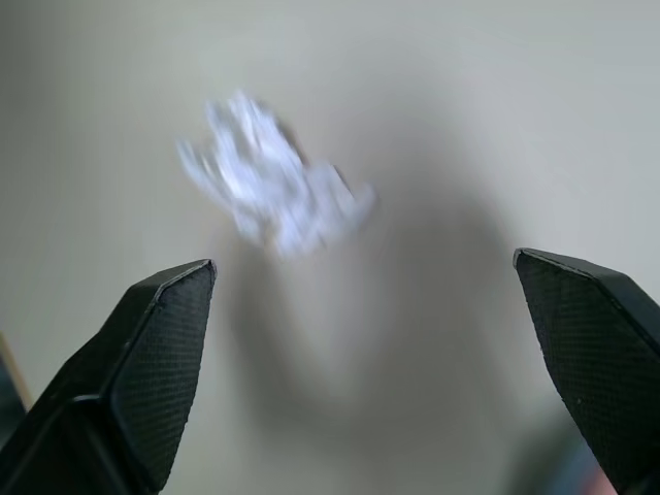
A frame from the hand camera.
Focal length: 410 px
Depth to pixel (159, 300), please.
1: 3.3cm 2: 1.6cm 3: 7.0cm

3: 7.0cm

Depth to pixel (624, 316), please.
1: 10.9cm 2: 6.3cm

2: 6.3cm

Depth to pixel (127, 324), please.
1: 4.2cm 2: 6.5cm

2: 6.5cm

Depth to pixel (315, 236), please.
1: 6.7cm 2: 14.1cm 3: 29.8cm 4: 62.9cm

2: 14.1cm

Depth to pixel (352, 355), please.
1: 45.1cm 2: 13.9cm 3: 25.0cm

2: 13.9cm

Depth to pixel (364, 332), please.
1: 14.1cm 2: 3.5cm 3: 5.6cm 4: 8.9cm

1: 14.1cm

Checking: how far is pixel (315, 236) from pixel (159, 300)?
1: 4.5cm 2: 7.7cm 3: 22.7cm 4: 13.2cm

2: 7.7cm

does pixel (145, 337) exceed 10cm in distance from the camera
1: Yes 2: No

2: No

